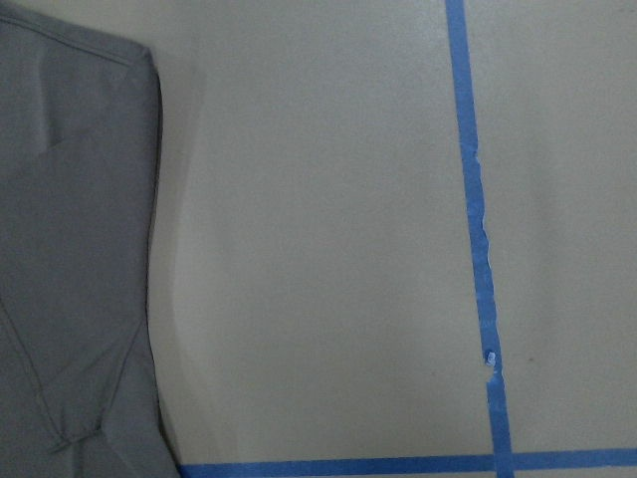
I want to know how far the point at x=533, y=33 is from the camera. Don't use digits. Twenty-six centimetres
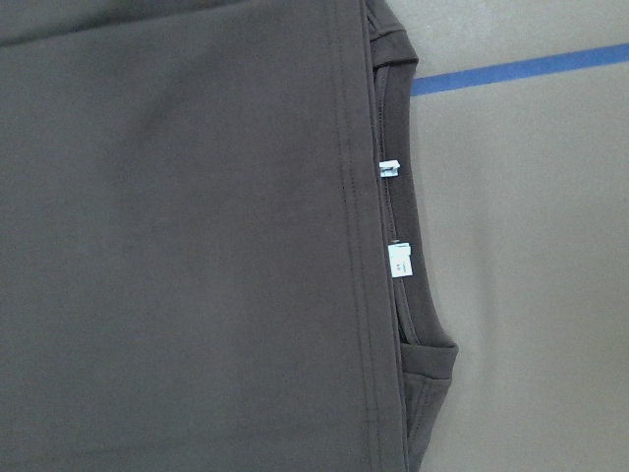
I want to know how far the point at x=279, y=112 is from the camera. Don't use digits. Twenty-eight centimetres
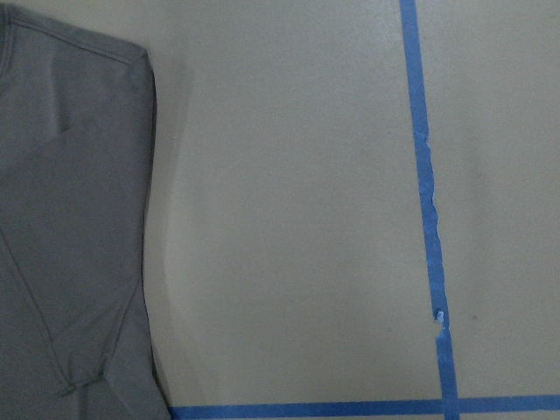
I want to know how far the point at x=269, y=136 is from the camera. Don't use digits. Twenty-nine centimetres
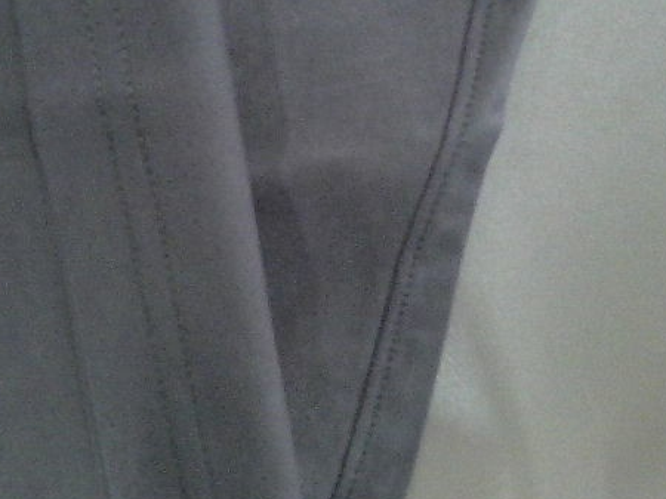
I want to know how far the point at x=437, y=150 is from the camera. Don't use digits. Fifteen centimetres
